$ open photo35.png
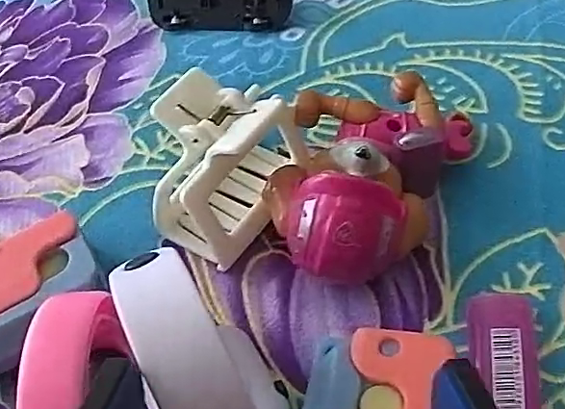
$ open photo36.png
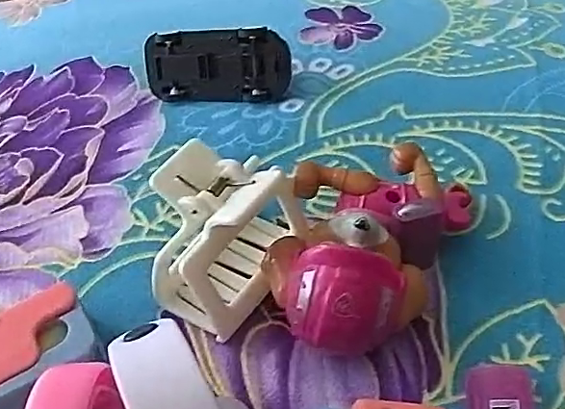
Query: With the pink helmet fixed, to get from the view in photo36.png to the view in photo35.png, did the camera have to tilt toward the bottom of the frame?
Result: Yes.
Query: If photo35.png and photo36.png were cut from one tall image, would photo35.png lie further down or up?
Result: Down.
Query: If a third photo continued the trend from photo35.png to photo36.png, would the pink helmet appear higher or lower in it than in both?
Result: Lower.
